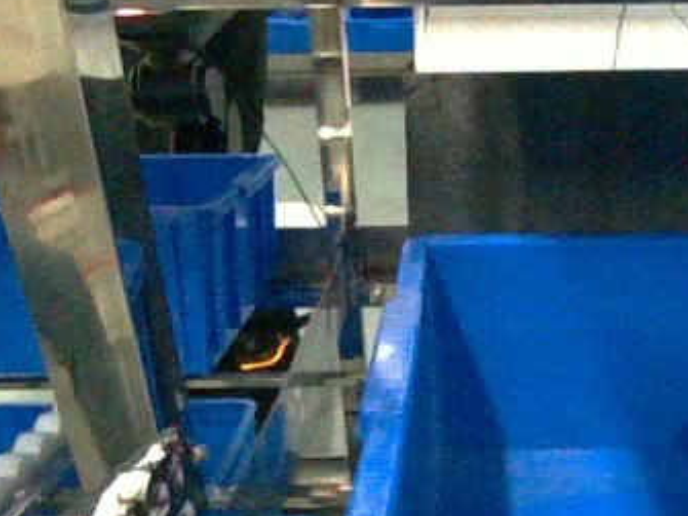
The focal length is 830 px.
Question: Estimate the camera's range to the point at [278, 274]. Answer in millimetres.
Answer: From the lens, the point at [278, 274] is about 1095 millimetres away.

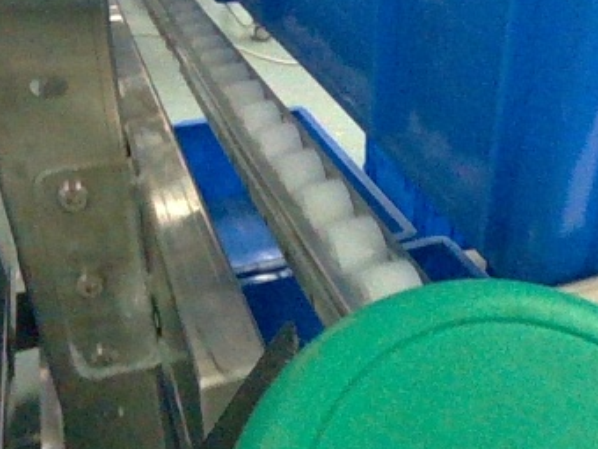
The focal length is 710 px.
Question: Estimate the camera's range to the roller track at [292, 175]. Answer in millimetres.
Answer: From the lens, the roller track at [292, 175] is about 360 millimetres away.

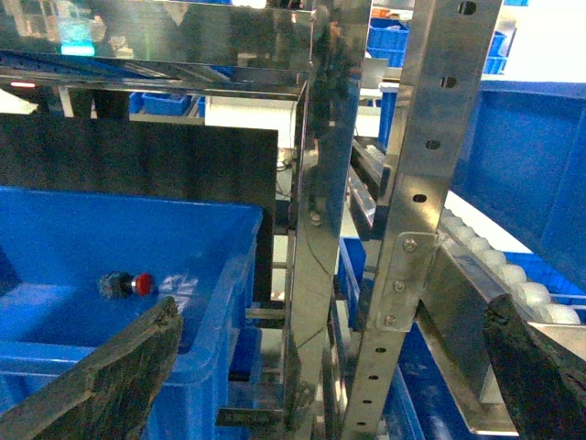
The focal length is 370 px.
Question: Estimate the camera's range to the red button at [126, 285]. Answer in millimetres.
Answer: From the lens, the red button at [126, 285] is about 586 millimetres away.

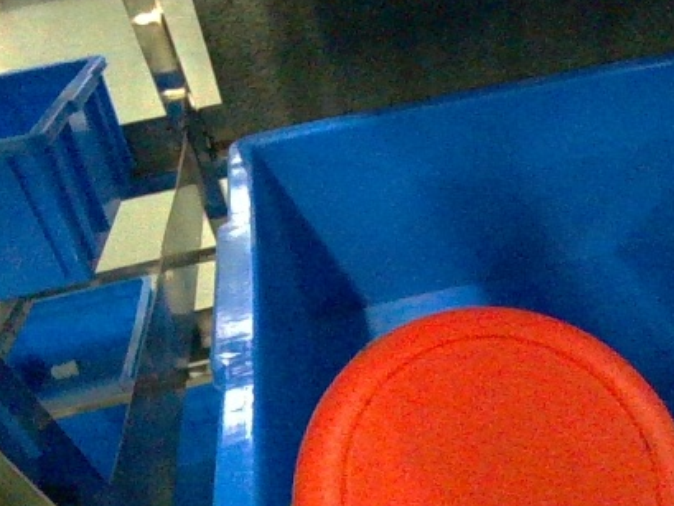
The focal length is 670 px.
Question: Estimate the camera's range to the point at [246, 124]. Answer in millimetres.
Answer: From the lens, the point at [246, 124] is about 483 millimetres away.

